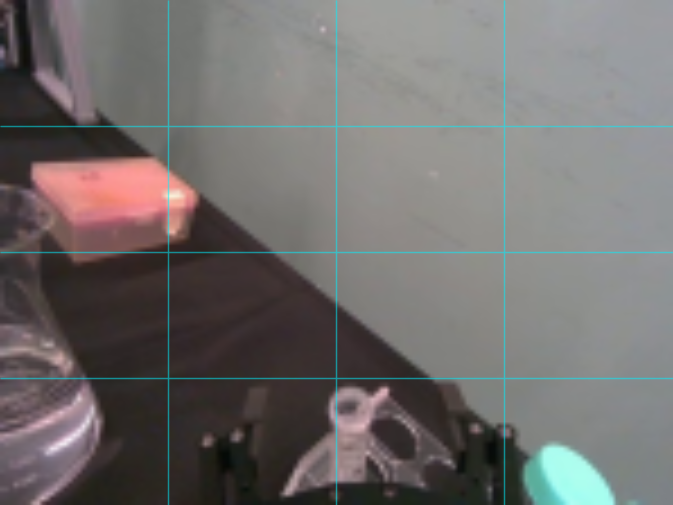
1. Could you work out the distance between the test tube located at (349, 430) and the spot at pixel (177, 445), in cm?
14.7 cm
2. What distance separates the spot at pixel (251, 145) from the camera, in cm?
93.7 cm
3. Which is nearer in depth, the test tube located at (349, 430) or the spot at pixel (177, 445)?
the test tube located at (349, 430)
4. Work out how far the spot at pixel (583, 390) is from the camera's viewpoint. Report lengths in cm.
65.2 cm
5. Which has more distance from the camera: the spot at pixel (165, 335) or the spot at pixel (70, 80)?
the spot at pixel (70, 80)
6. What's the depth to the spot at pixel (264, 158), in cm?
92.4 cm
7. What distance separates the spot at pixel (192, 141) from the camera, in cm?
105.9 cm
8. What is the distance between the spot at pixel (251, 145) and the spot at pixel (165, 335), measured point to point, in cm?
68.9 cm
